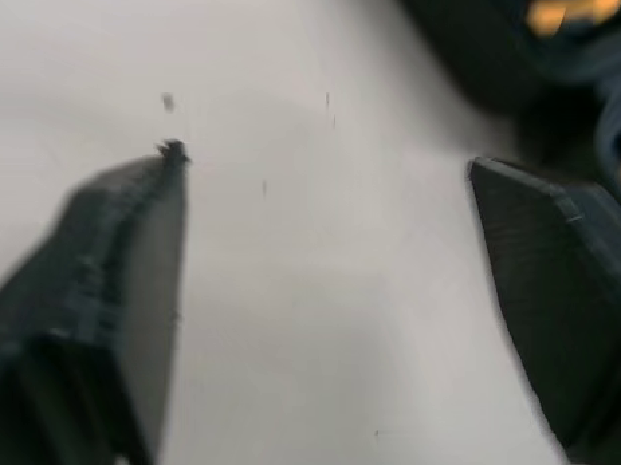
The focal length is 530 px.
Hey, which is nearer the camera, the surface at column 590, row 12 or the surface at column 297, row 377?
A) the surface at column 590, row 12
B) the surface at column 297, row 377

B) the surface at column 297, row 377

distance from camera to the surface at column 578, row 50?
A) 8.5 cm
B) 13.9 cm

B) 13.9 cm

Verify: the surface at column 271, row 390 has smaller depth from the camera than the surface at column 464, row 121.
A) Yes
B) No

A) Yes

camera distance: the surface at column 531, row 67 less than the surface at column 500, row 203?
A) Yes
B) No

B) No

Estimate, in the real 3D scene, the distance from the surface at column 297, row 377 to the surface at column 531, row 67.
A) 14.7 cm
B) 9.9 cm

B) 9.9 cm

